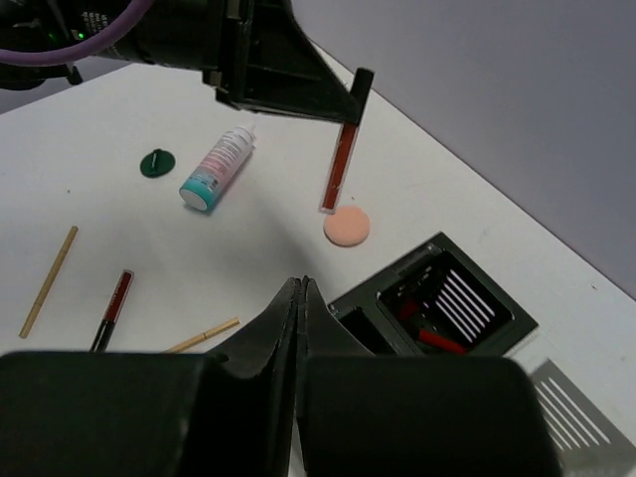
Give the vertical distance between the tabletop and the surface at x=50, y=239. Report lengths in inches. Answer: 0.0 in
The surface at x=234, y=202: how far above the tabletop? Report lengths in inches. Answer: 0.0 in
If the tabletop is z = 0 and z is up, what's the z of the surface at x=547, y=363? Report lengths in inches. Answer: 4.9 in
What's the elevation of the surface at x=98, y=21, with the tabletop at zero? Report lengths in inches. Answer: 11.3 in
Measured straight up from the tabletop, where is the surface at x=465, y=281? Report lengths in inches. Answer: 4.5 in
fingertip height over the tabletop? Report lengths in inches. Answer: 11.0 in
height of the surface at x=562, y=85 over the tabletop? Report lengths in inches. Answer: 6.5 in
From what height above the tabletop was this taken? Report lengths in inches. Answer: 16.3 in
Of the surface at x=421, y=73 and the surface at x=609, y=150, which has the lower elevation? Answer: the surface at x=421, y=73
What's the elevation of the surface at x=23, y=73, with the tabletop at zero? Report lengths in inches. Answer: 10.5 in
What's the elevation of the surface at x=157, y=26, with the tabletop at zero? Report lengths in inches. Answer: 11.2 in
